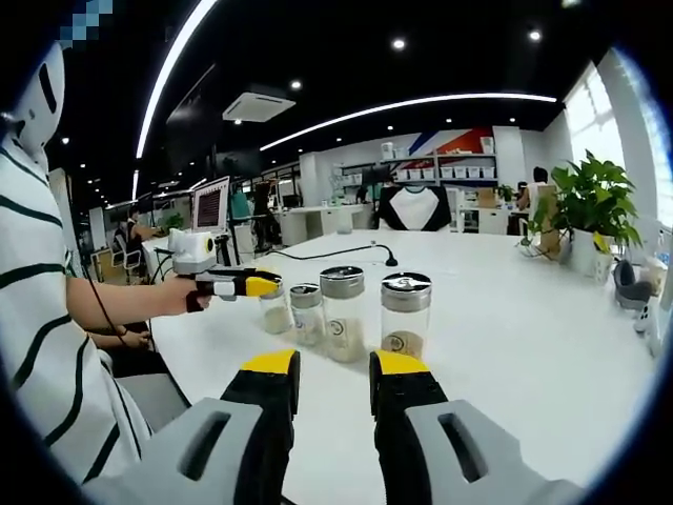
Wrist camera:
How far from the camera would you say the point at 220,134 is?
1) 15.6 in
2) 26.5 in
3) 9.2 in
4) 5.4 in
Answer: 2
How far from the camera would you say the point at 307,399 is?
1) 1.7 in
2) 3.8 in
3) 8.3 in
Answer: 3
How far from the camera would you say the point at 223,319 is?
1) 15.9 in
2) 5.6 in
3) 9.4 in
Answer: 1
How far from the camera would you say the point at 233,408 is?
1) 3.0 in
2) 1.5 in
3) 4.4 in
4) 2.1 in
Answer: 4
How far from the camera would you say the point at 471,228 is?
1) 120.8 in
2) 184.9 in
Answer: 1
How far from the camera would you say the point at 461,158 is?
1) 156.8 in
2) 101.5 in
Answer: 1
